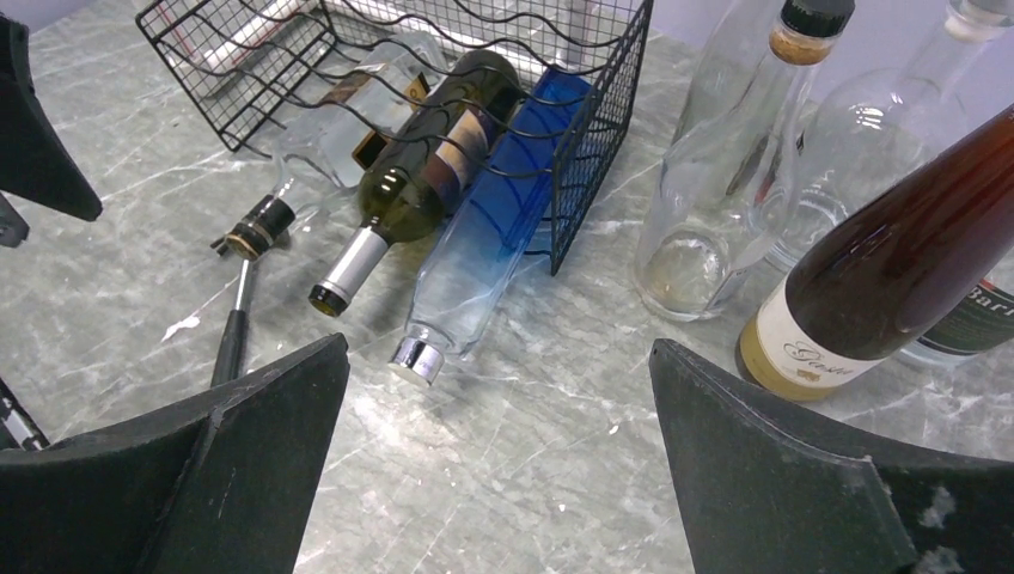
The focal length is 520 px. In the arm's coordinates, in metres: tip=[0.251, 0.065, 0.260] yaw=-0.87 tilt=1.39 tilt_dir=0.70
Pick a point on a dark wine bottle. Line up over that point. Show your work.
Dark wine bottle: at (892, 269)
Going straight down, the gripper lands at: (519, 488)
Offset right in the image ≈ 0.190 m
Offset up in the image ≈ 0.075 m
Image right, in the arm's axes = (cos(yaw), sin(yaw)) = (cos(-0.87), sin(-0.87)) = (0.645, -0.764)
Image up, in the arm's axes = (-sin(yaw), cos(yaw)) = (0.764, 0.645)
Move = offset right × image right + offset up × image up = 0.190 × (0.645, -0.764) + 0.075 × (0.764, 0.645) = (0.180, -0.097) m
Goal = tip + move = (0.251, 0.065) + (0.180, -0.097) = (0.431, -0.032) m
Length of the move = √(0.180² + (-0.097)²) = 0.204 m
Lined up already (within 0.02 m)? 0.204 ≥ 0.02, so no
